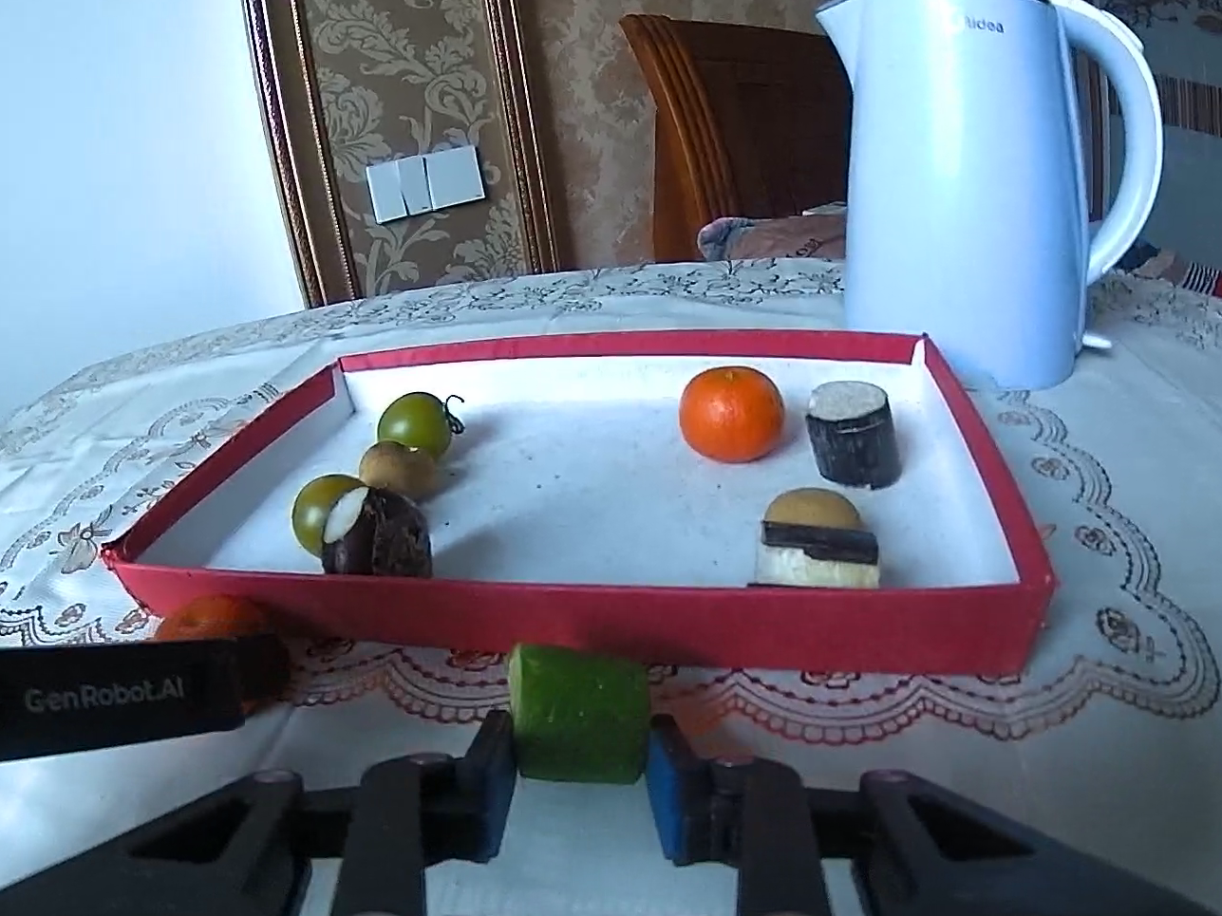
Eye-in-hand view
Prompt: How wide is the green cylindrical fruit chunk where the fingers would close on it? Measure in mm. A rough figure will do.
Response: 28 mm

Prompt: Which object, the red-walled cardboard tray or the green cylindrical fruit chunk, has more distance to the camera?
Response: The red-walled cardboard tray

Prompt: how far the green cylindrical fruit chunk at (579, 725) from the red-walled cardboard tray at (563, 615)
Measure in mm. A rough figure will do.
Response: 59 mm

